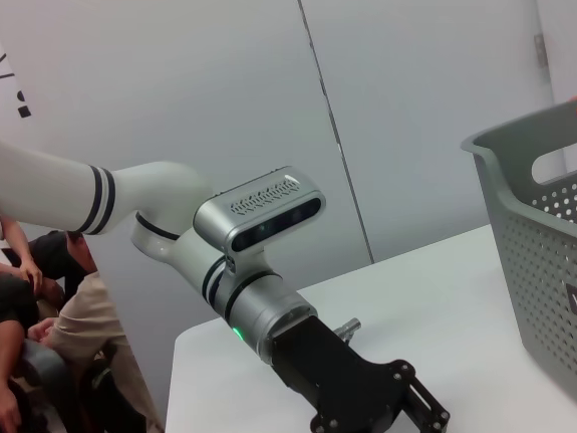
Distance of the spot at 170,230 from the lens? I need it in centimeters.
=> about 58.1 cm
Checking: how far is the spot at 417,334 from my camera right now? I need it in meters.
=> about 0.619 m
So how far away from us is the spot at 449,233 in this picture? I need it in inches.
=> about 35.8 in
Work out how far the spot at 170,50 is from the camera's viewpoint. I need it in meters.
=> about 0.827 m
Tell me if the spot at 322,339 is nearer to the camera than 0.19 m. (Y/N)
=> N
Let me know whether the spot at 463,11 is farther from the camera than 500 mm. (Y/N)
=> Y
